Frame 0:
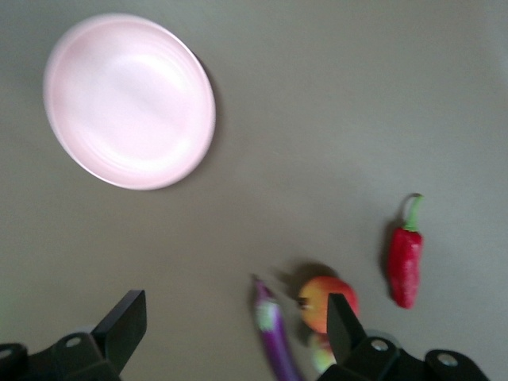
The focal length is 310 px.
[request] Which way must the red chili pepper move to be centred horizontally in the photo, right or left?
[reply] Left
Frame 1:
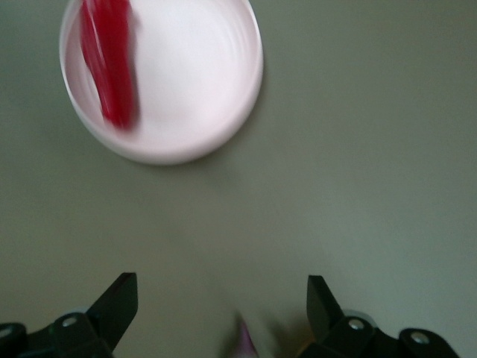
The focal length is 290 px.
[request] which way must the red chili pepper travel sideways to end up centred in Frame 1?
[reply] Right
